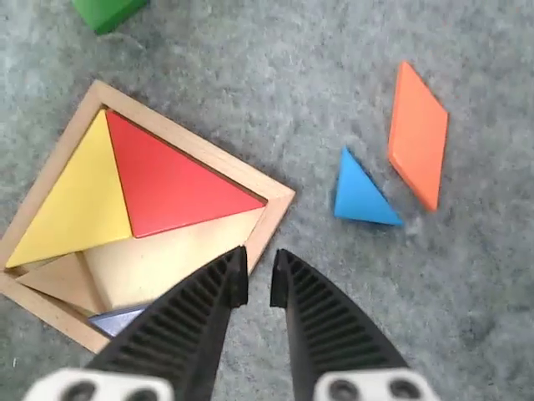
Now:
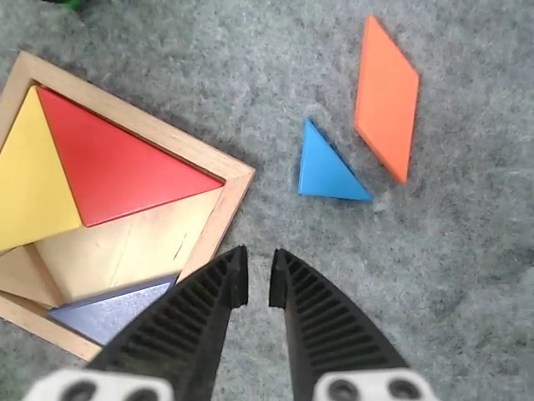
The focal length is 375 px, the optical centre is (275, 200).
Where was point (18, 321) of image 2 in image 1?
[60, 325]
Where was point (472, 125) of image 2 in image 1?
[497, 160]
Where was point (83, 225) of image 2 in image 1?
[132, 235]
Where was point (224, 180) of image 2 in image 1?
[266, 200]
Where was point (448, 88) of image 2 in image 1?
[474, 127]
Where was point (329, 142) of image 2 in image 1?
[365, 170]
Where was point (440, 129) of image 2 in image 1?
[468, 162]
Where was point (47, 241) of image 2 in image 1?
[97, 250]
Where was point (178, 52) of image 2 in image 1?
[231, 86]
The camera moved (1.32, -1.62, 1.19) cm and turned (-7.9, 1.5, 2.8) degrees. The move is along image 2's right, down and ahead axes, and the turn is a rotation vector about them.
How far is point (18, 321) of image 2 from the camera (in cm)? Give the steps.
Match in image 1: (60, 325)
Lens distortion: small
Corrected for the turn = (60, 325) rotated by (7.9, -1.5, -2.8) degrees = (60, 281)
Shift in x = 60 - 18 = 42 px
Pixels from centre = 60 - 275 = -215 px
Depth = (focal length * move right - pixels from centre * move ahead) / shift = (375 * 1.32 - (-215) * 1.19) / 42 = (495 - (-255.85)) / 42 = 750.85 / 42 = 17.9 cm
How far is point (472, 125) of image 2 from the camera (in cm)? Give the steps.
Match in image 1: (497, 160)
Lens distortion: small
Corrected for the turn = (497, 160) rotated by (7.9, -1.5, -2.8) degrees = (486, 97)
Shift in y = 97 - 125 = -28 px
Pixels from centre = 97 - 200 = -103 px
Depth = (focal length * move down - pixels from centre * move ahead) / shift = (375 * (-1.62) - (-103) * 1.19) / (-28) = (-607.5 - (-122.57)) / (-28) = -484.93 / (-28) = 17.3 cm
